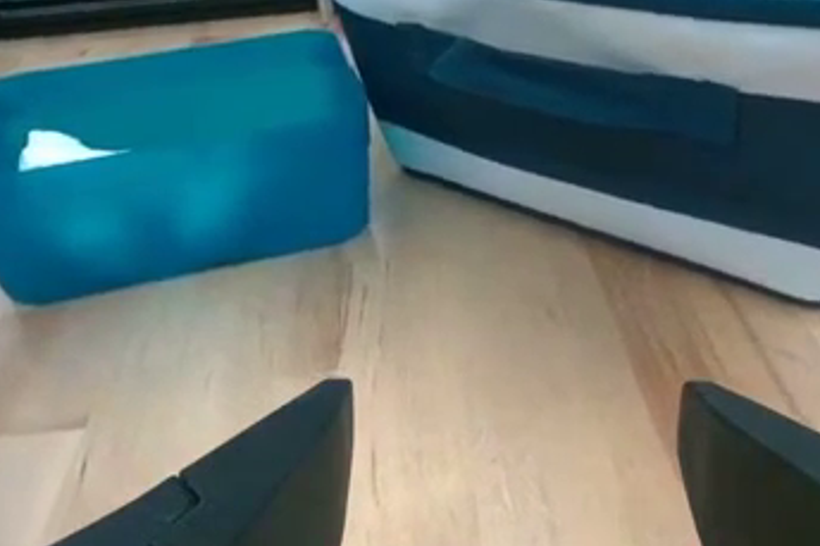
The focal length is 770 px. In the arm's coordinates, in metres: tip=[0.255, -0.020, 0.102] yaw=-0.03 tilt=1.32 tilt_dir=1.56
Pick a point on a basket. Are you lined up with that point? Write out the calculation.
Basket: at (654, 153)
Spot straight below the gripper: below the image
Error right in the image: about 0.062 m
Error up in the image: about 0.193 m
Image right, in the arm's axes = (cos(yaw), sin(yaw)) = (cos(-0.03), sin(-0.03)) = (1.000, -0.030)
Image up, in the arm's axes = (-sin(yaw), cos(yaw)) = (0.030, 1.000)
Move = error right * image right + error up * image up = 0.062 * (1.000, -0.030) + 0.193 * (0.030, 1.000) = (0.068, 0.191) m
New position = tip + move = (0.255, -0.020) + (0.068, 0.191) = (0.323, 0.171) m
Distance to move = sqrt(0.068^2 + 0.191^2) = 0.203 m
Lined up (within 0.02 m)? 0.203 >= 0.02, so no
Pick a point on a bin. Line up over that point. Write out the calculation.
Bin: at (153, 177)
Spot straight below the gripper: below the image
Error right in the image: about -0.142 m
Error up in the image: about 0.208 m
Image right, in the arm's axes = (cos(yaw), sin(yaw)) = (cos(-0.03), sin(-0.03)) = (1.000, -0.030)
Image up, in the arm's axes = (-sin(yaw), cos(yaw)) = (0.030, 1.000)
Move = error right * image right + error up * image up = -0.142 * (1.000, -0.030) + 0.208 * (0.030, 1.000) = (-0.136, 0.212) m
New position = tip + move = (0.255, -0.020) + (-0.136, 0.212) = (0.119, 0.192) m
Distance to move = sqrt((-0.136)^2 + 0.212^2) = 0.252 m
Already lined up (within 0.02 m)? 0.252 >= 0.02, so no
